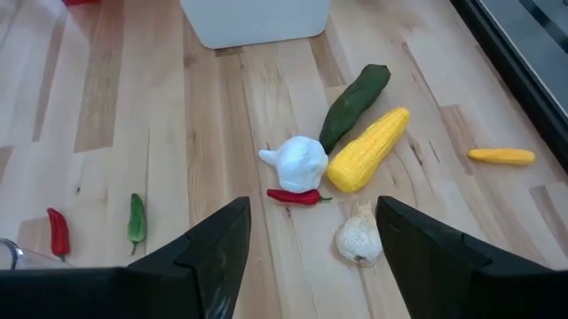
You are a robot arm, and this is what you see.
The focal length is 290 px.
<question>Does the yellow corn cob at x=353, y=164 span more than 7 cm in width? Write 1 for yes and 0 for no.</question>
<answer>0</answer>
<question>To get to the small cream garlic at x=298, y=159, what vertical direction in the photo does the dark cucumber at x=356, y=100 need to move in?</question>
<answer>Down.</answer>
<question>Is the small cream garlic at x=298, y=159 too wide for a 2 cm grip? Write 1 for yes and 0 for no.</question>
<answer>1</answer>
